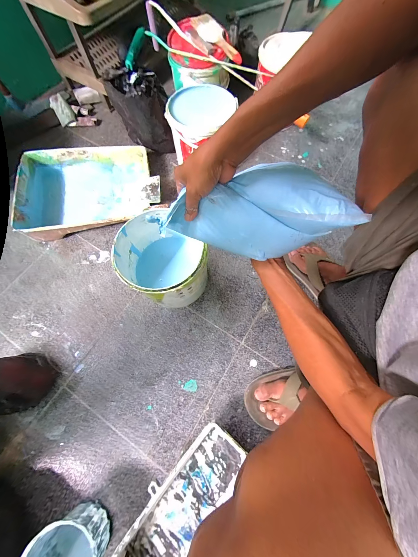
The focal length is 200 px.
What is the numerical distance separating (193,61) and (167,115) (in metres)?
0.232

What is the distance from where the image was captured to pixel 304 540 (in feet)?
0.466

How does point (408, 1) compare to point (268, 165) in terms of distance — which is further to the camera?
point (268, 165)

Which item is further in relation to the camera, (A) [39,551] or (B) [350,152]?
(B) [350,152]

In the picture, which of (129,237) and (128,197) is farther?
(128,197)

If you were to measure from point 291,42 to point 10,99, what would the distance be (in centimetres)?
96.9

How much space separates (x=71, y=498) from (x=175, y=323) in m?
0.389

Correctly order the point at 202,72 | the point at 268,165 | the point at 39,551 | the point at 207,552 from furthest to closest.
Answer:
the point at 202,72 → the point at 39,551 → the point at 268,165 → the point at 207,552

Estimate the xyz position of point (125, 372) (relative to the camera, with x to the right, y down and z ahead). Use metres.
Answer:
(-0.197, 0.222, 0.500)

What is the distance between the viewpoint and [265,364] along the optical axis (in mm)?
494

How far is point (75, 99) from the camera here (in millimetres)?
783

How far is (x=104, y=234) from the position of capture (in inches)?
24.20

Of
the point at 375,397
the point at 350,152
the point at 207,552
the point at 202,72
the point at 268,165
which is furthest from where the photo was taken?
the point at 350,152

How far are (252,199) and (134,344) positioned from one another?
44.1 centimetres

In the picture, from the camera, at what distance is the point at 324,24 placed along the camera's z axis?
0.179 metres

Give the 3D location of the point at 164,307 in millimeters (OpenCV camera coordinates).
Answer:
(-115, 74, 544)

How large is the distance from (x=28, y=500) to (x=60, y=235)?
1.924ft

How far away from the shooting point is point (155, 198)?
59.5cm

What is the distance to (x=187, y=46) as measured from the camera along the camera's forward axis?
22.29 inches

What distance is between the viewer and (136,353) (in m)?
0.512

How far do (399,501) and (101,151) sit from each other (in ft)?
2.967

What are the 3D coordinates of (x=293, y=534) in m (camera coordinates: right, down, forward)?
(0.059, 0.177, 0.144)

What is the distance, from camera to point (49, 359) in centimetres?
51.5
